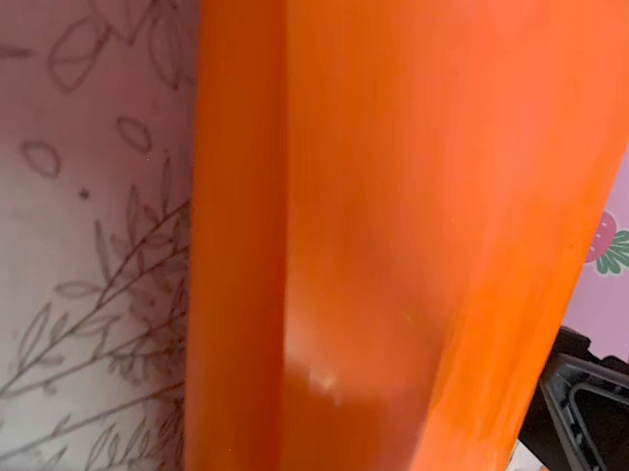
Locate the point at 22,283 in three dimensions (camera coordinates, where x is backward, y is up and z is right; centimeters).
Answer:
(-7.5, -0.6, -4.0)

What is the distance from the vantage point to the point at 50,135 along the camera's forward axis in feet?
0.24

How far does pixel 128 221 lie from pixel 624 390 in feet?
0.77

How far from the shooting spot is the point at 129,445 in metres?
0.10

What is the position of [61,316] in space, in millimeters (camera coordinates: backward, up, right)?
(-82, -11, -38)

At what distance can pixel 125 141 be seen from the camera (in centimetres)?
8.3

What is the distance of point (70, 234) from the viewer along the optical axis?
0.261 ft

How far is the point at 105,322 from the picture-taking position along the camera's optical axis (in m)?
0.09

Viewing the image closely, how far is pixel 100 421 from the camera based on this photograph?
0.303 feet

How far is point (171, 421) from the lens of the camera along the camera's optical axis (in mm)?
107

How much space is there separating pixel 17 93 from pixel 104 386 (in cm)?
4.7

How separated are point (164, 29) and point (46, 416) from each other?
0.06 meters

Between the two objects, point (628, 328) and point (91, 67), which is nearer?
point (91, 67)

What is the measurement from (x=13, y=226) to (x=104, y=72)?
2.3 centimetres

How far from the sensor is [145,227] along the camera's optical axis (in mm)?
90

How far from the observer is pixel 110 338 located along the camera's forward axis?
0.296 ft

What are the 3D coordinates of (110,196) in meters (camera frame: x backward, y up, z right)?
(-0.084, 0.006, -0.031)

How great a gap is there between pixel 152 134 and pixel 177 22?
0.66 inches
